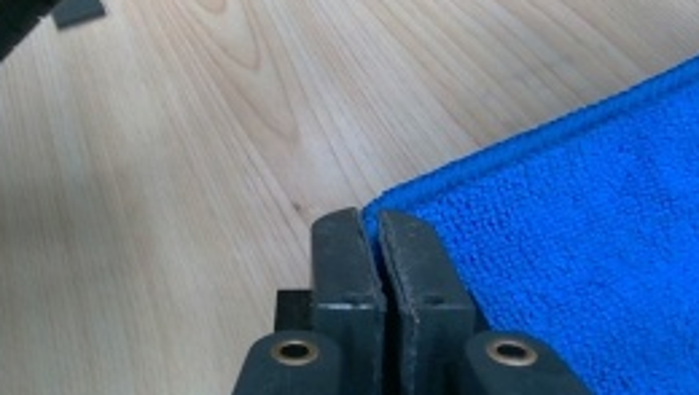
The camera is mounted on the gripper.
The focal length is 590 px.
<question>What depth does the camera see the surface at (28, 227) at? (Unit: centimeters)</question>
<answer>About 18.3 centimetres</answer>
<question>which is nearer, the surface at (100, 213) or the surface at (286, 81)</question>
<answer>The surface at (100, 213)</answer>
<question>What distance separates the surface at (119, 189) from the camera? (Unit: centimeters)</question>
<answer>About 19.2 centimetres</answer>
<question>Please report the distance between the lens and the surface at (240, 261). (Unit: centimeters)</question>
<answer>About 17.6 centimetres</answer>
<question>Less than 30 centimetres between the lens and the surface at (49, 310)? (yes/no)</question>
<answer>Yes</answer>
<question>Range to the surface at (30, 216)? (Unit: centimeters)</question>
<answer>About 18.5 centimetres</answer>
